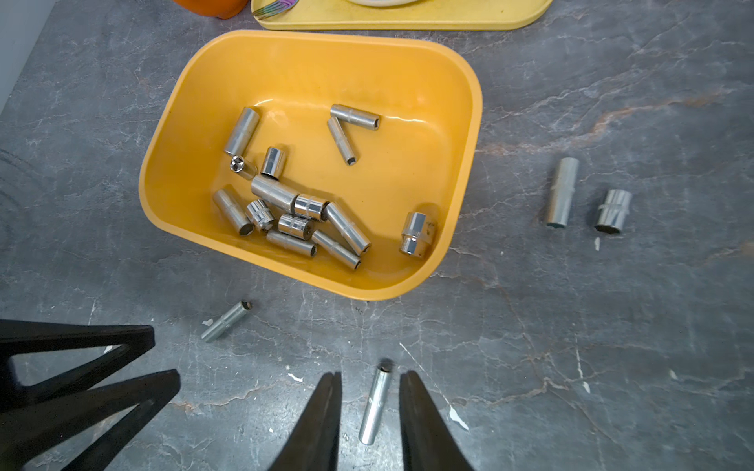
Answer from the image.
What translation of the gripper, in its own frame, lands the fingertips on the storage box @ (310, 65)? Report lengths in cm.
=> left 5.2, up 10.8, forward 19.6
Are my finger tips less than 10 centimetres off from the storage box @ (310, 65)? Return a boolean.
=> false
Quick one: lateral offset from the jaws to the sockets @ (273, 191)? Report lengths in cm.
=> left 8.6
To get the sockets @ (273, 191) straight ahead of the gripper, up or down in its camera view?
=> up
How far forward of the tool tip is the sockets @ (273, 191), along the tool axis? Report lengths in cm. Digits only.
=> 16.0
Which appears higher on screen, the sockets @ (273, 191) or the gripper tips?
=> the sockets @ (273, 191)
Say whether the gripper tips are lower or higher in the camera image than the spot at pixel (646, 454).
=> higher
